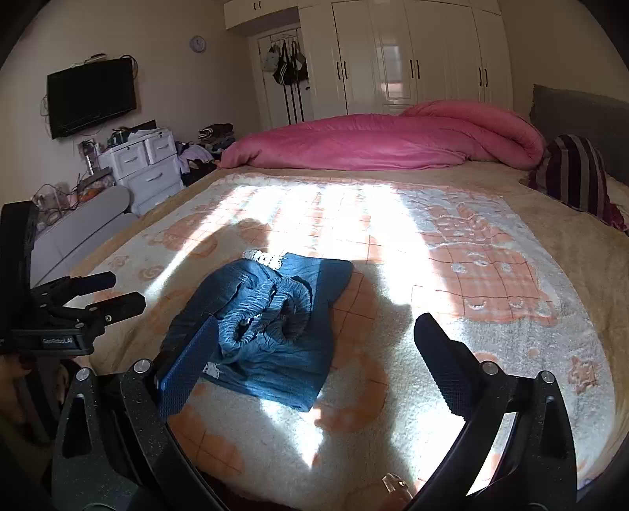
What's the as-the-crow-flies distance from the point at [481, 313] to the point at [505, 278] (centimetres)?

9.7

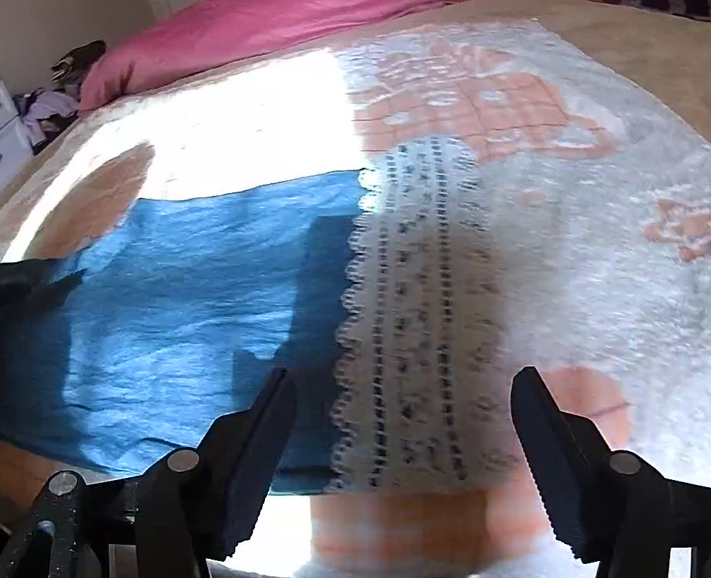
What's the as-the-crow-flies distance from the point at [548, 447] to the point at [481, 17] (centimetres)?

81.7

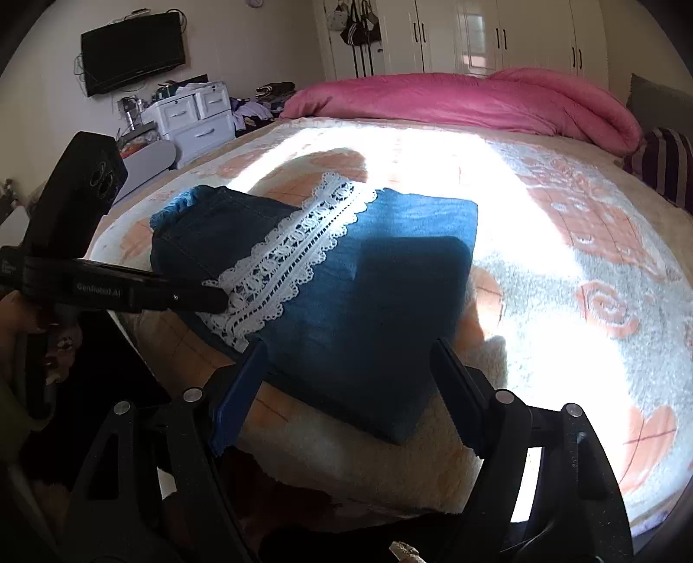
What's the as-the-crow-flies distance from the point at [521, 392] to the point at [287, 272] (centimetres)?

18.4

